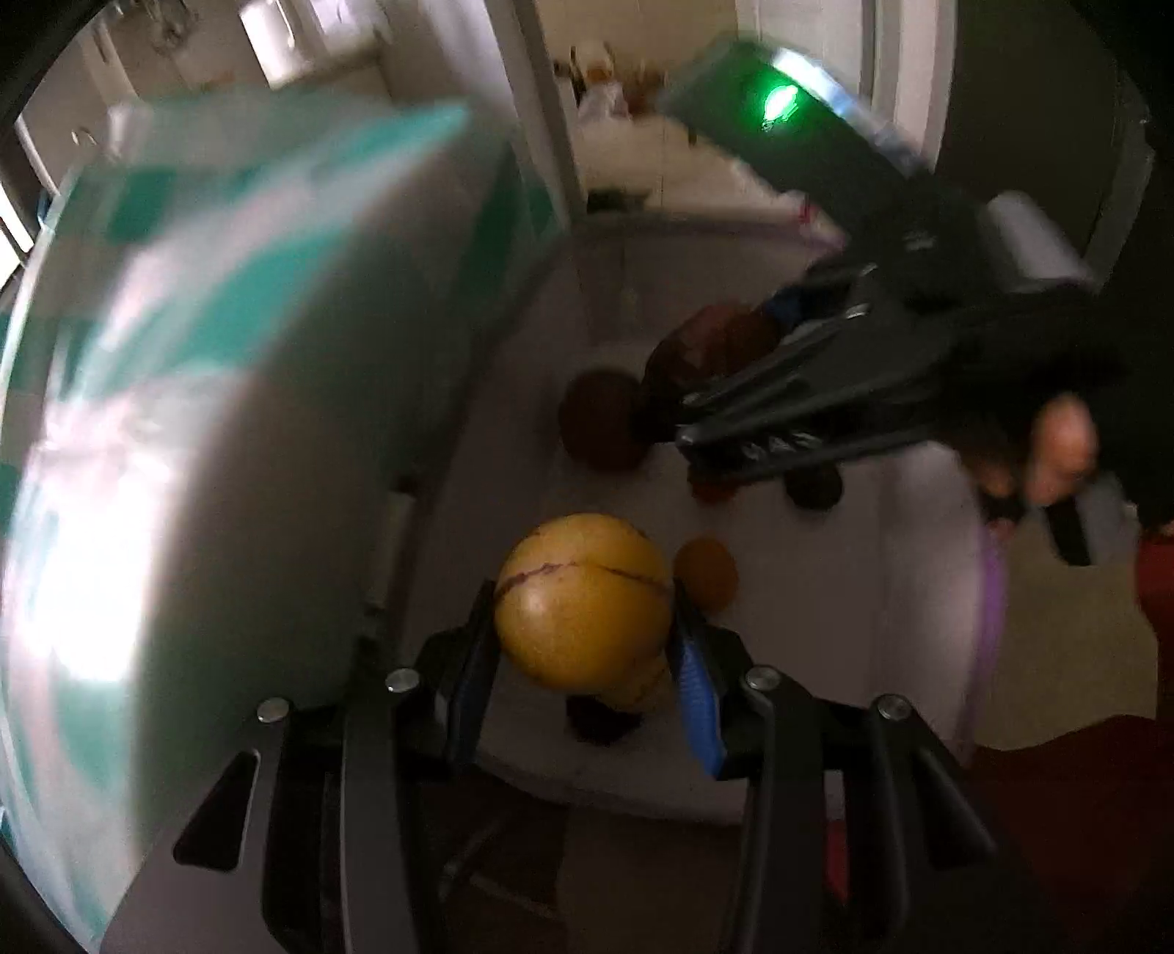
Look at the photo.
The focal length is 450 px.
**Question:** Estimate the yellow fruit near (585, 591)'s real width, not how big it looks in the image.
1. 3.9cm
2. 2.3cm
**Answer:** 1

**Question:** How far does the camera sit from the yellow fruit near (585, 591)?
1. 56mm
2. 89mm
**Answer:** 2

